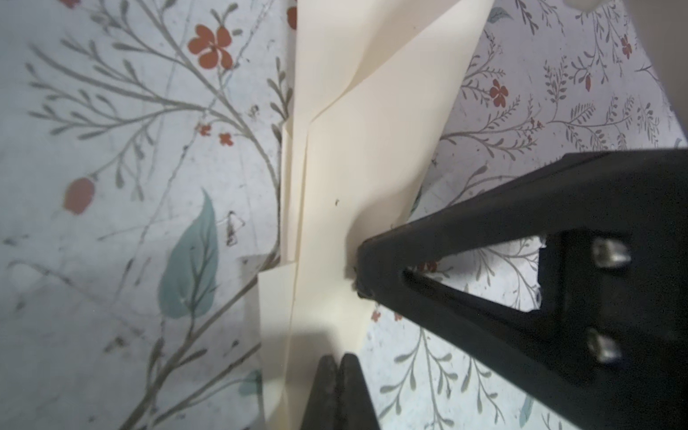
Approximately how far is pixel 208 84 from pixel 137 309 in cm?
5.9

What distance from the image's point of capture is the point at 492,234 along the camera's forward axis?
0.080 meters

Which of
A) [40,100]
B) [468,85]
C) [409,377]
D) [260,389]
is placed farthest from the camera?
[468,85]

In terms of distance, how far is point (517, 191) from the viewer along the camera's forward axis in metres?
0.078

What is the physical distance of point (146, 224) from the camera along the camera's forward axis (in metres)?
0.076

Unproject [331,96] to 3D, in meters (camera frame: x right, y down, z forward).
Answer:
(-0.005, -0.039, 0.102)

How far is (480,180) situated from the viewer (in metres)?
0.143

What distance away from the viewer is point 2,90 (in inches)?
2.47

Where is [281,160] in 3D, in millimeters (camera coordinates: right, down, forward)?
(-20, -16, 94)

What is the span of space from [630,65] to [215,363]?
0.344 metres

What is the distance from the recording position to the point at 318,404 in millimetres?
76

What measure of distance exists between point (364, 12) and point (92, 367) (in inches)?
5.13

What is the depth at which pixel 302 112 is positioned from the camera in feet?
0.320

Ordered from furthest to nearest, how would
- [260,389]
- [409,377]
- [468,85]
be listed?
[468,85], [409,377], [260,389]

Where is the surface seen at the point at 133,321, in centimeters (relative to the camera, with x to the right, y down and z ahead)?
(-5.3, 2.5, 7.5)

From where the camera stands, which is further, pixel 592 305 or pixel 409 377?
pixel 409 377

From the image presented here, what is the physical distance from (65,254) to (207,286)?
0.106 feet

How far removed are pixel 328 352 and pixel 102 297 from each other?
0.214 ft

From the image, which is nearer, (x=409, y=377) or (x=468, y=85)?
(x=409, y=377)

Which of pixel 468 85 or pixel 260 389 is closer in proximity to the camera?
pixel 260 389

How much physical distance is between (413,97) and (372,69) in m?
0.021

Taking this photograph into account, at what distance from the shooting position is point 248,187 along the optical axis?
8.9cm

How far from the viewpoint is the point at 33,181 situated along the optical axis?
6.6 cm
